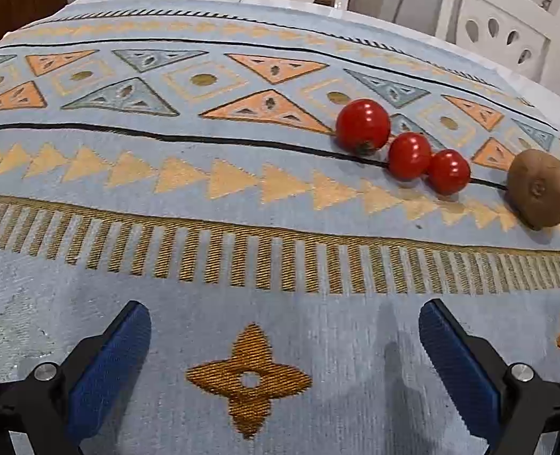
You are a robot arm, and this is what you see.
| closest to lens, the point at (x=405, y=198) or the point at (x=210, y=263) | The point at (x=210, y=263) |
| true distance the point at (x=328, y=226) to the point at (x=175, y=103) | 0.126m |
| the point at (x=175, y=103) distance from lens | 0.195m |
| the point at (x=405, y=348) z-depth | 0.128m |
